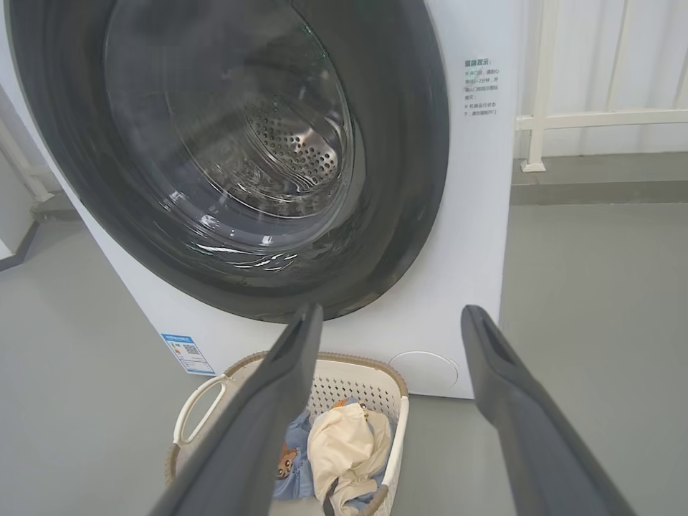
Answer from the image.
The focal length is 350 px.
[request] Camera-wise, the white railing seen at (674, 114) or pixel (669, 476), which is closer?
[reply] Pixel (669, 476).
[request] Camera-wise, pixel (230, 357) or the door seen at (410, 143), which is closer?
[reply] The door seen at (410, 143).
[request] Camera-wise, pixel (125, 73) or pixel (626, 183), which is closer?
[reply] Pixel (125, 73).
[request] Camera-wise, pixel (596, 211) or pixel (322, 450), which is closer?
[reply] Pixel (322, 450).
